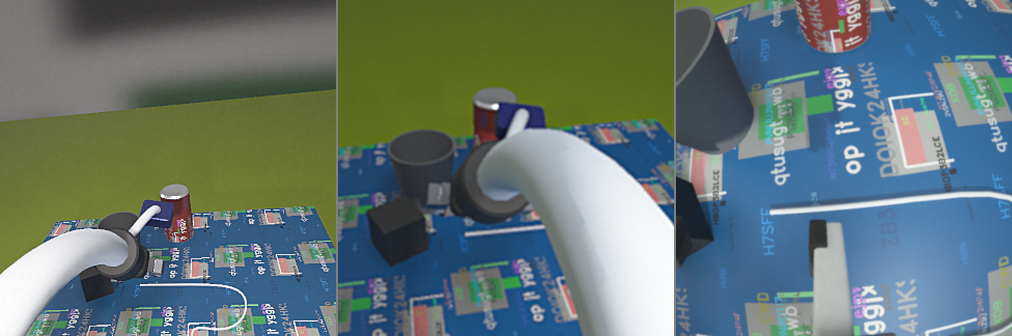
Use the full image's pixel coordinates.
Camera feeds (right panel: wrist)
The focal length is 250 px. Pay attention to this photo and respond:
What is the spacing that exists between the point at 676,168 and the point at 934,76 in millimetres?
246

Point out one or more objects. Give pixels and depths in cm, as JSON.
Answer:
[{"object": "cup", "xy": [697, 98], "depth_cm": 11.9}]

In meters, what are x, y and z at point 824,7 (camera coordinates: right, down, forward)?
(-0.012, -0.120, 0.160)

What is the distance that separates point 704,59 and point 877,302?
0.180m

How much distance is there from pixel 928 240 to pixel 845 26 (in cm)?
17.4

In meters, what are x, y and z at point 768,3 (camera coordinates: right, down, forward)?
(-0.088, -0.204, 0.251)

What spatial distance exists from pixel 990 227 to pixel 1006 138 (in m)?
0.075

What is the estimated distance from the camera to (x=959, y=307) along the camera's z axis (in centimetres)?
14.4

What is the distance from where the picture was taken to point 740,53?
0.743 ft

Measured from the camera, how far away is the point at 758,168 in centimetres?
18.6

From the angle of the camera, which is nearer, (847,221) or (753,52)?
(847,221)

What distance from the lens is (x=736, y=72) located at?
15.5 centimetres

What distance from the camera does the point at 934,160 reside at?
0.582ft

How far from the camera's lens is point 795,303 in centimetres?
15.3

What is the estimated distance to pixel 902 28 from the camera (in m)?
0.220

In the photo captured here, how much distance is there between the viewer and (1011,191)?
0.165 metres
